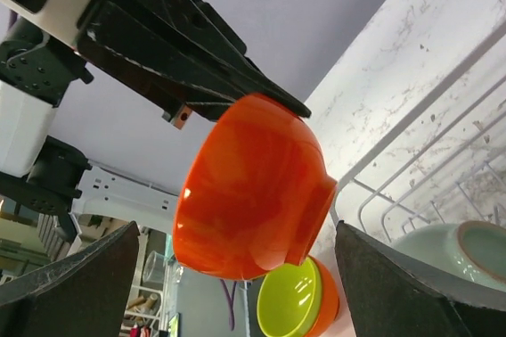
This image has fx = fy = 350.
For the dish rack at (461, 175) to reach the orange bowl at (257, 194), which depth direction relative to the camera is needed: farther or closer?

closer

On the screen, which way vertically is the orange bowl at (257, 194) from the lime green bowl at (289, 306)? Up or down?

up

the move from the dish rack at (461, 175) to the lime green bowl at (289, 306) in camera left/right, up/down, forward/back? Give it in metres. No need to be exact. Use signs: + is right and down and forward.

(-0.17, 0.17, 0.09)

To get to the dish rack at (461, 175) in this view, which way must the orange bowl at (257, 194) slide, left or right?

right

